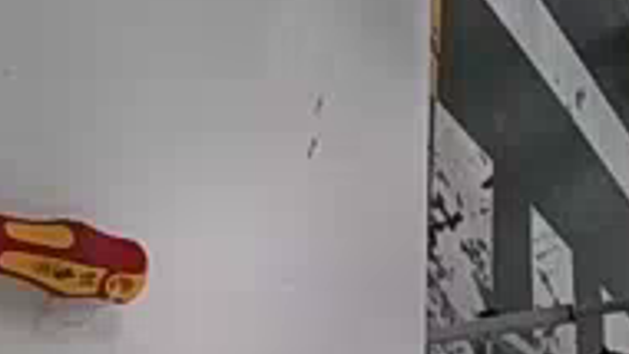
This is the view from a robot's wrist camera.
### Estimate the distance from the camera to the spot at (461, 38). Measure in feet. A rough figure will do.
about 10 feet

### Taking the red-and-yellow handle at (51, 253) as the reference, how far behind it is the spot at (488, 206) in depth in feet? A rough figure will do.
about 8 feet

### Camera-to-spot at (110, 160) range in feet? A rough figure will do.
about 1 foot

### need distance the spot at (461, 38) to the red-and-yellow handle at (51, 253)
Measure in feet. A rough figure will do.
about 9 feet

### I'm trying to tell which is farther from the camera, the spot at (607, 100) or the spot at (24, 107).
the spot at (607, 100)

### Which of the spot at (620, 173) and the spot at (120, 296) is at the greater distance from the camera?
the spot at (620, 173)

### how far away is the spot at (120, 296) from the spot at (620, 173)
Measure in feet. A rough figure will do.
about 14 feet

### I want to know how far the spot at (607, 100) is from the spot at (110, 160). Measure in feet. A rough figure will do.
about 15 feet

